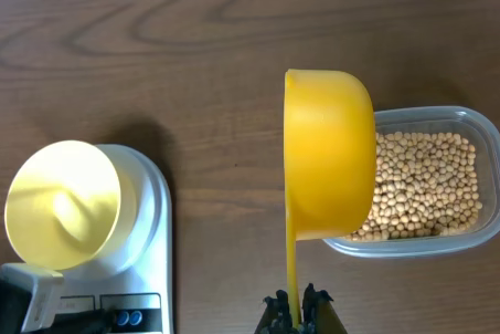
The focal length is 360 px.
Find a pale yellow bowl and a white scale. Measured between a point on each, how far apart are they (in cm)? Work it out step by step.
Pale yellow bowl: pixel (72, 200), depth ~ 36.6 cm
White scale: pixel (120, 282), depth ~ 36.2 cm
Difference in the image plane ~ 9.8 cm
Depth difference = 36.6 - 36.2 = 0.4 cm
Total distance = sqrt(difference in the image plane**2 + depth difference**2) = sqrt(9.8**2 + 0.4**2) = 9.8 cm
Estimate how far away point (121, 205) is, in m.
0.313
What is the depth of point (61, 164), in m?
0.345
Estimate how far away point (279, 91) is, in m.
0.398
